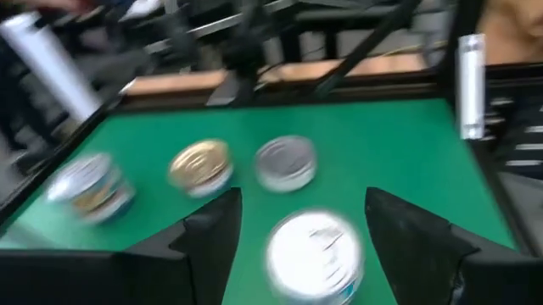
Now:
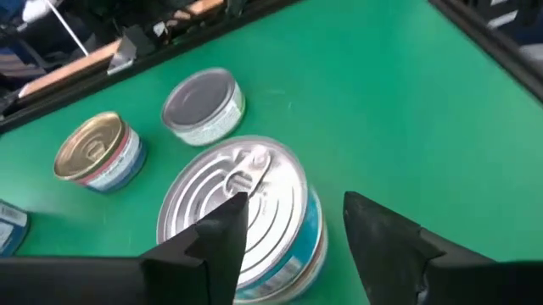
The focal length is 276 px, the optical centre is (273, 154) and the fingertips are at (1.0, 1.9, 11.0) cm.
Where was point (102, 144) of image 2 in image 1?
[207, 163]
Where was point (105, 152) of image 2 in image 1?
[212, 173]
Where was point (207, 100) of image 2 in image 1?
[292, 161]
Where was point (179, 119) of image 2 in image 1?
[269, 168]
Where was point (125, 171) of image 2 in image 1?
[216, 189]
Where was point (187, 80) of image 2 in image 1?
[281, 138]
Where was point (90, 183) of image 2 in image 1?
[191, 190]
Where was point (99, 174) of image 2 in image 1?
[201, 186]
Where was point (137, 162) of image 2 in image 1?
[225, 185]
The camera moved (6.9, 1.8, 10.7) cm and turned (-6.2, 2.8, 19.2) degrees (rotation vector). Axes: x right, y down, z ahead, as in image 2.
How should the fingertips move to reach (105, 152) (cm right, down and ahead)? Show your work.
In image 1: (212, 173)
Lens distortion: small
Corrected for the turn = (212, 173) rotated by (6.2, -2.8, -19.2) degrees = (203, 165)
Parallax in x = 203 - 105 = 98 px
Pixels from centre = 203 - 273 = -70 px
Depth = (focal length * move right - pixels from centre * move ahead) / parallax = (276 * 6.9 - (-70) * 10.7) / 98 = (1904.4 - (-749)) / 98 = 2653.4 / 98 = 27.1 cm
Right of the camera: about -16.8 cm
Down from the camera: about -0.2 cm
Offset = (right, down, depth) - fingertips = (-16.8, -0.2, 27.1) - (1.0, 1.9, 11.0) = (-17.8, -2.1, 16.1) cm
Is that point where the fingertips would close? no
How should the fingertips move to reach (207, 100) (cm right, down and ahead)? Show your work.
In image 1: (292, 161)
Lens distortion: small
Corrected for the turn = (292, 161) rotated by (6.2, -2.8, -19.2) degrees = (275, 127)
Parallax in x = 275 - 207 = 68 px
Pixels from centre = 275 - 273 = 2 px
Depth = (focal length * move right - pixels from centre * move ahead) / parallax = (276 * 6.9 - 2 * 10.7) / 68 = (1904.4 - 21.4) / 68 = 1883 / 68 = 27.7 cm
Right of the camera = (x - centre x) * depth / focal length = (207 - 273) * 27.7 / 276 = -6.6 cm
Down from the camera = (y - centre y) * depth / focal length = (100 - 154) * 27.7 / 276 = -5.4 cm
Offset = (right, down, depth) - fingertips = (-6.6, -5.4, 27.7) - (1.0, 1.9, 11.0) = (-7.6, -7.3, 16.7) cm
Is that point where the fingertips would close? no
